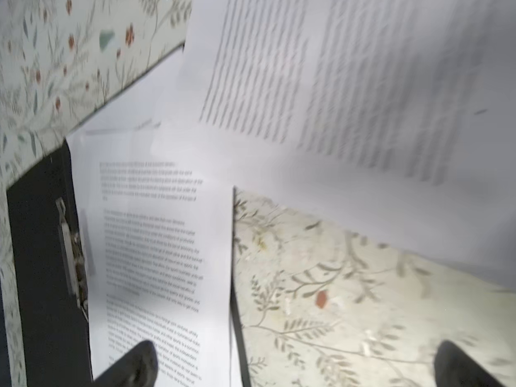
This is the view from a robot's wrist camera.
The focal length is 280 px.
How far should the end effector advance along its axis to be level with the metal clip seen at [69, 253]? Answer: Around 17.8 cm.
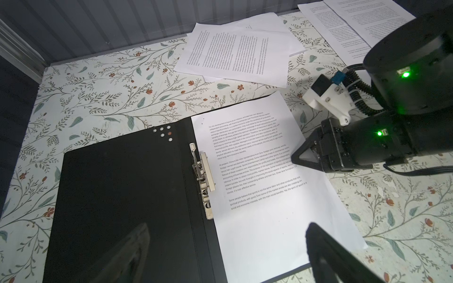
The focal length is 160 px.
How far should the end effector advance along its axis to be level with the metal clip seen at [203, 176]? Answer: Around 17.2 cm.
